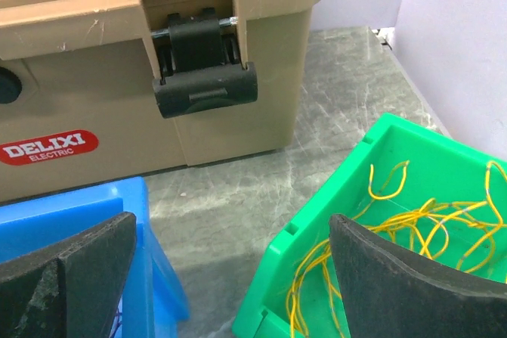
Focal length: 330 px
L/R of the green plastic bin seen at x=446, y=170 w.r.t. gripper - right
